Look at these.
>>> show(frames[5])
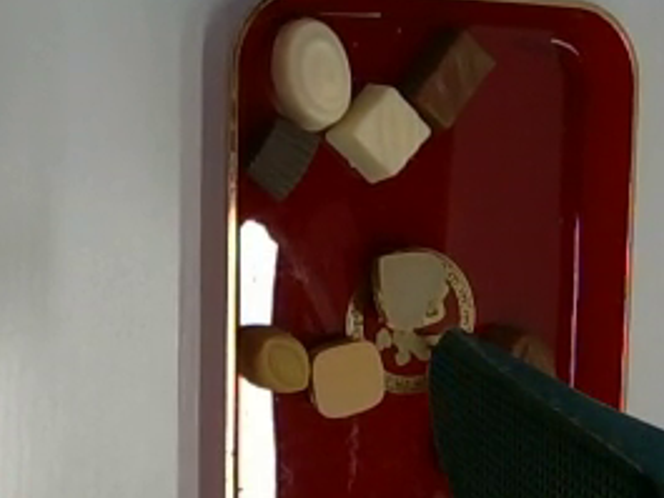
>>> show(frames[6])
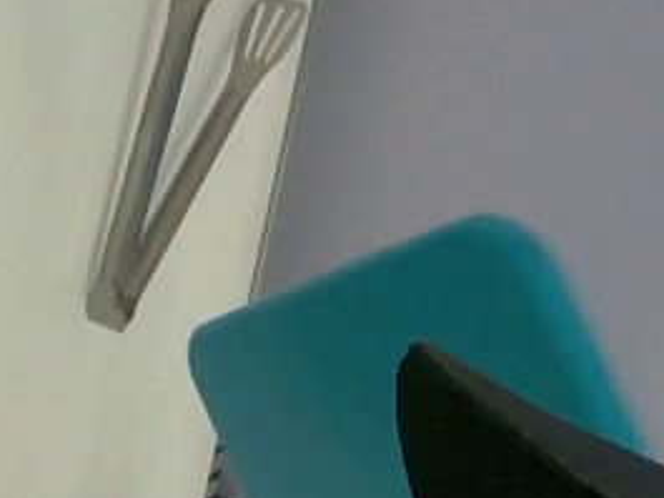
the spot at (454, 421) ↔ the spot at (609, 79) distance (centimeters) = 77
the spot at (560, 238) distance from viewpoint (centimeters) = 87
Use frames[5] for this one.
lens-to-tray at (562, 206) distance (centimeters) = 41
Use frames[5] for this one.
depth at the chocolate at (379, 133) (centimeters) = 35
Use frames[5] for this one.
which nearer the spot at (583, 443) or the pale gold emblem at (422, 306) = spot at (583, 443)
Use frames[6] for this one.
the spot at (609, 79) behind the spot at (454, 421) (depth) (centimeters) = 72
